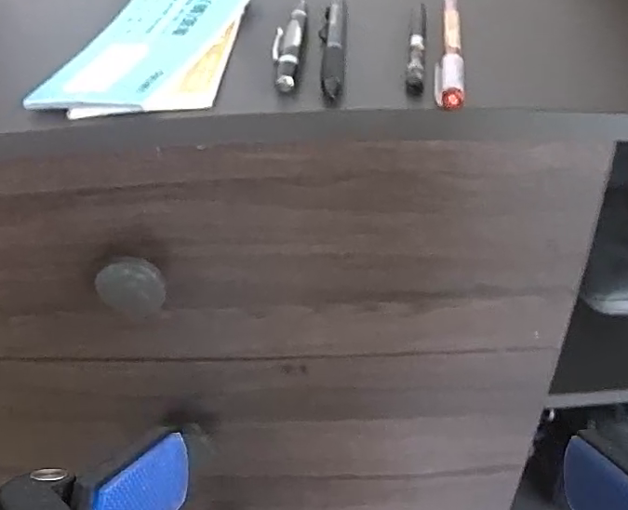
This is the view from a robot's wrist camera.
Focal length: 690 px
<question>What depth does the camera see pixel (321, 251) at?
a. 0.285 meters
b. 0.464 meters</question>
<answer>b</answer>
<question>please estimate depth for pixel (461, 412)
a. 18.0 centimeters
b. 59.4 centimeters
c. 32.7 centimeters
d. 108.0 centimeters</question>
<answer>b</answer>
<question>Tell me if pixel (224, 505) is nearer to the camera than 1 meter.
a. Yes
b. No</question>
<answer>a</answer>
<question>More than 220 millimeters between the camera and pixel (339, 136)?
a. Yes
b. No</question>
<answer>a</answer>
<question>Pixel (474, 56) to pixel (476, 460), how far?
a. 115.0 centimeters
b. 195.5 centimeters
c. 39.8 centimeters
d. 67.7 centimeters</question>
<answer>c</answer>
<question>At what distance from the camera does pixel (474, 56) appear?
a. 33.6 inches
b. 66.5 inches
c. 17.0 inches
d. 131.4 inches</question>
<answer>c</answer>
